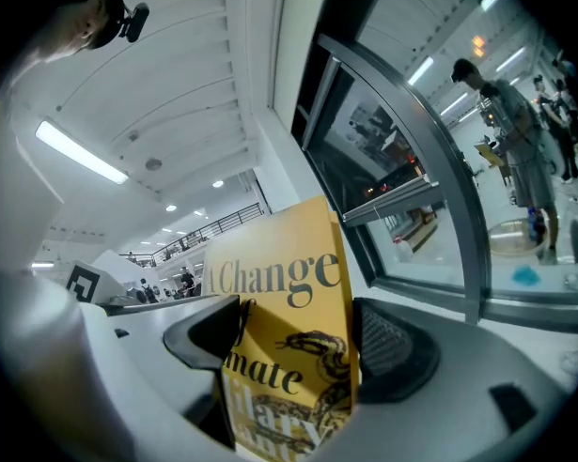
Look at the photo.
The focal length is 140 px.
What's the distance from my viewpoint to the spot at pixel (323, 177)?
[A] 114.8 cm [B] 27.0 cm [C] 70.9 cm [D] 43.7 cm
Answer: [A]
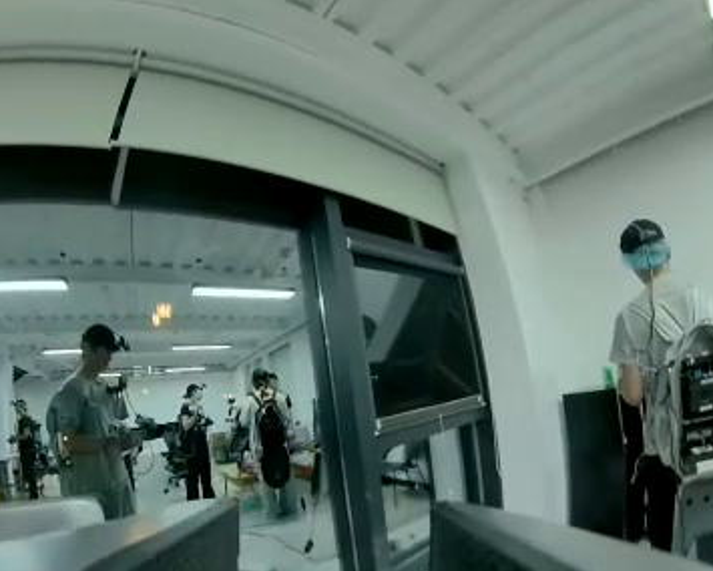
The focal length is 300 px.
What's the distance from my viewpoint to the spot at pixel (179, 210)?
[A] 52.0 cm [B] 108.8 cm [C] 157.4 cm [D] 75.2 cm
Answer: [B]
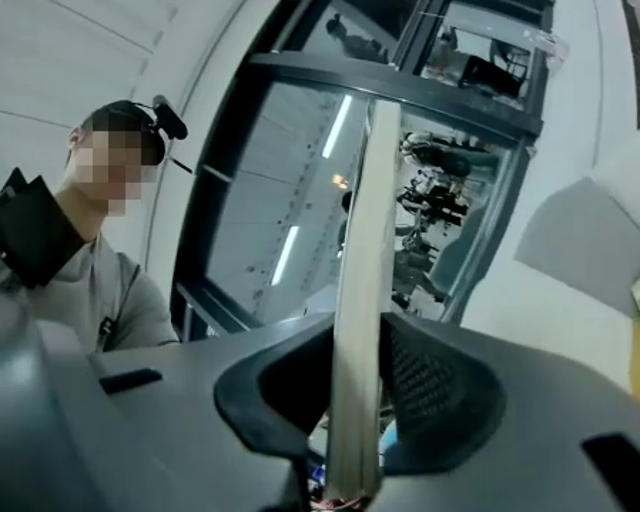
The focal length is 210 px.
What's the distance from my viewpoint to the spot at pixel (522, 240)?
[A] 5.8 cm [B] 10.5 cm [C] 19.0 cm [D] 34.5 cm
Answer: [D]
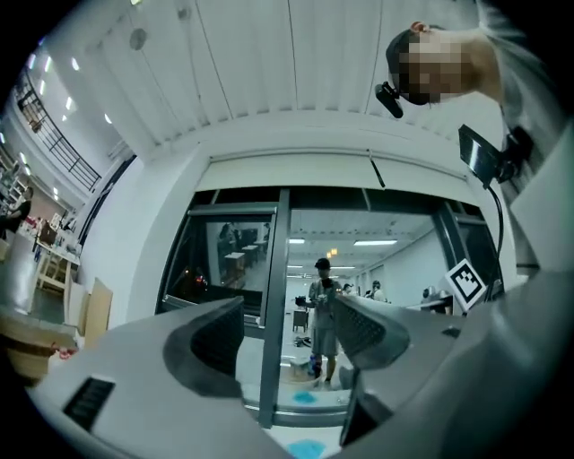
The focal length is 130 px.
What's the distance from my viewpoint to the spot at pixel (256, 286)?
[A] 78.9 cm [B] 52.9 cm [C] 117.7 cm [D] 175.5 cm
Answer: [A]
